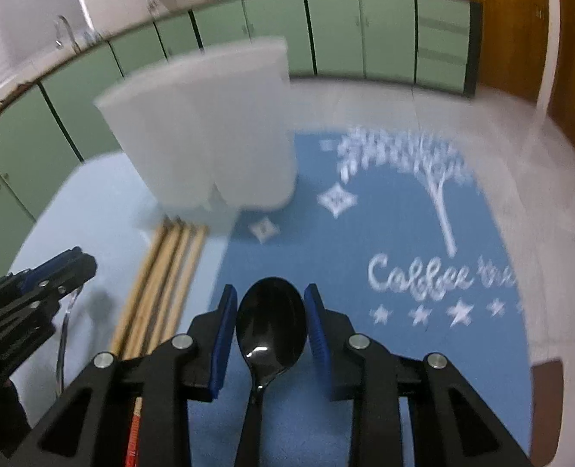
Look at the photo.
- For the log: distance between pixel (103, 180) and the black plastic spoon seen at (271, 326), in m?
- roughly 0.336 meters
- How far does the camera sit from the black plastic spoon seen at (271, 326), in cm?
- Somewhere near 11.2 centimeters.
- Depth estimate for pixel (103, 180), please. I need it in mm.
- Roughly 302 millimeters from the viewpoint.
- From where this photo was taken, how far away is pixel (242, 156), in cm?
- Close to 18.1 centimeters.
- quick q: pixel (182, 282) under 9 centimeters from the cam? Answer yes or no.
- No.
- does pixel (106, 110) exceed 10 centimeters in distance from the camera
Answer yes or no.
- Yes.
